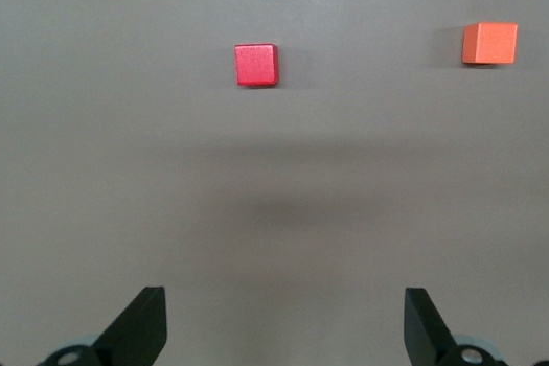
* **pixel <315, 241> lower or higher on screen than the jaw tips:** Higher
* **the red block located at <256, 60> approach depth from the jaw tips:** 14 in
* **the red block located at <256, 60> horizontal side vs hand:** Left
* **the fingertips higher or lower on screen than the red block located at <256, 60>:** Lower
